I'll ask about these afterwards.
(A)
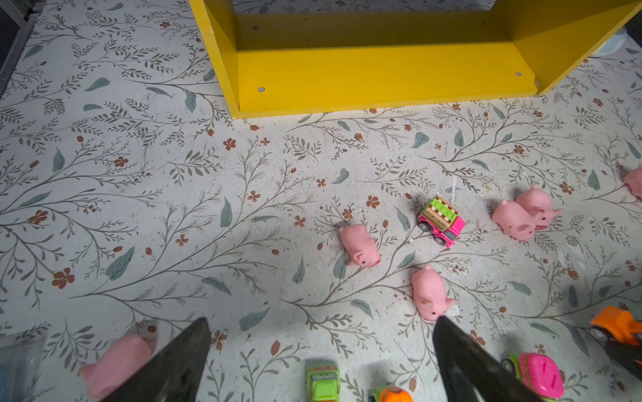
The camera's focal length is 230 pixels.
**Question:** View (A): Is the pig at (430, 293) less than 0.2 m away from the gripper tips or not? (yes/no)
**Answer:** yes

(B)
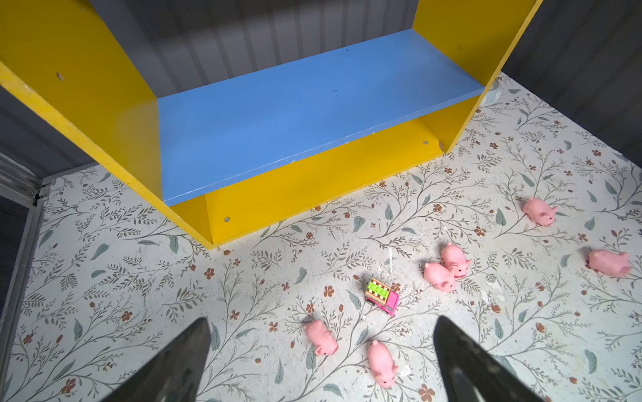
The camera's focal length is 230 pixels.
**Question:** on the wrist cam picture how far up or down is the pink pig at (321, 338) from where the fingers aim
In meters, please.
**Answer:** down by 0.194 m

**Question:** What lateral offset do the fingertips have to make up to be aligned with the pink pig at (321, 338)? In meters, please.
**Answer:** right by 0.002 m

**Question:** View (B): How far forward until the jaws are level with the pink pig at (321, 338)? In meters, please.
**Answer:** about 0.126 m

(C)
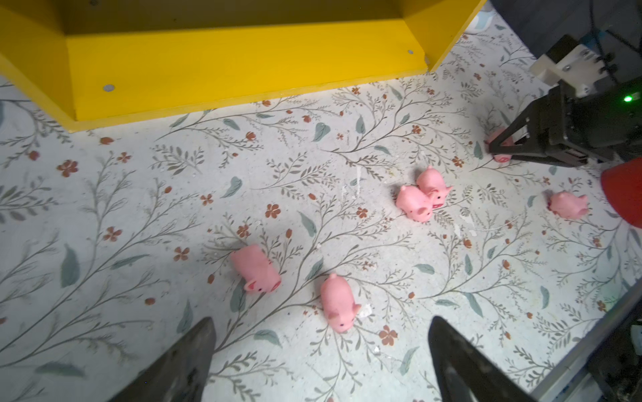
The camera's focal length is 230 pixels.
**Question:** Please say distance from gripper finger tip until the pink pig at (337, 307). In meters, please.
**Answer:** about 0.117 m

